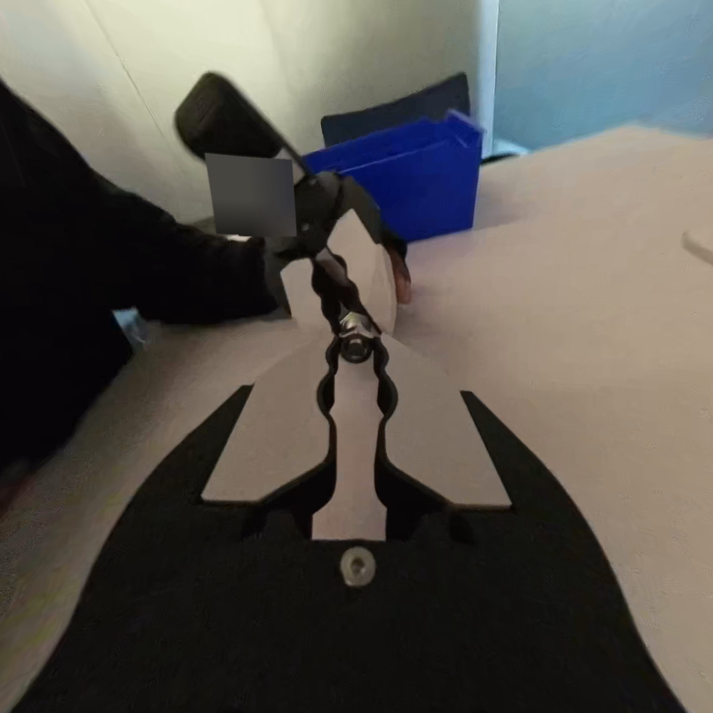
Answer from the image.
Q1. From where this photo was taken, how far away is the spot at pixel <376, 72>? Reply in plain English.
A1. The spot at pixel <376, 72> sits 1011 mm from the camera.

Q2. I'd like the distance from the camera to the spot at pixel <218, 316>. Reply in plain English.
A2. The distance between the lens and the spot at pixel <218, 316> is 363 mm.

Q3. Compute the depth of the spot at pixel <281, 60> in camera coordinates. Reply in plain English.
A3. The distance between the lens and the spot at pixel <281, 60> is 979 mm.

Q4. Distance from camera to the spot at pixel <523, 323> minus distance to the spot at pixel <589, 425>: what is it? Reply in plain English.
A4. The distance from the camera to the spot at pixel <523, 323> minus the distance to the spot at pixel <589, 425> comes out to 68 mm.

Q5. Calculate the distance from the spot at pixel <451, 25> to the spot at pixel <281, 60>. Reply in plain English.
A5. Taking depth into account, the spot at pixel <451, 25> and the spot at pixel <281, 60> are 549 mm apart.

Q6. How far do you reckon the spot at pixel <376, 72> is from the spot at pixel <469, 88>? Reply in plain English.
A6. The straight-line distance between the spot at pixel <376, 72> and the spot at pixel <469, 88> is 324 mm.

Q7. The spot at pixel <451, 25> — depth? Reply in plain English.
A7. As far as I can tell, the spot at pixel <451, 25> is 939 mm from the camera.

